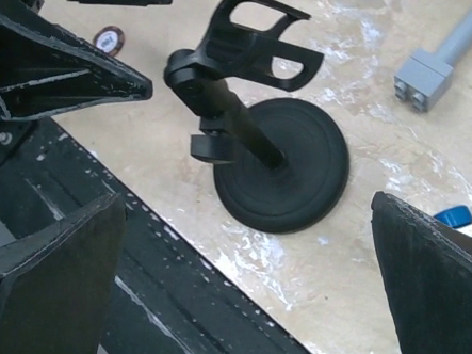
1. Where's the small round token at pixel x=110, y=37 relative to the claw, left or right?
Left for the small round token at pixel x=110, y=37.
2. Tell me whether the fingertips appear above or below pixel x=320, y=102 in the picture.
The fingertips appear below pixel x=320, y=102 in the picture.
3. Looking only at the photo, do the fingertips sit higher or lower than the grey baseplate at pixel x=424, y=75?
The fingertips are lower in the photo.
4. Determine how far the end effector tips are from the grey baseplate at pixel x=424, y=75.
Close to 24.7cm.
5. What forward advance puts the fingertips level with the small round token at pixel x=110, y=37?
Approximately 34.5cm.
